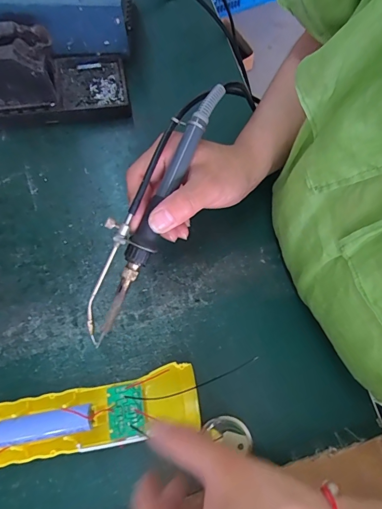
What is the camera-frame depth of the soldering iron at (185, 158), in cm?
27.1
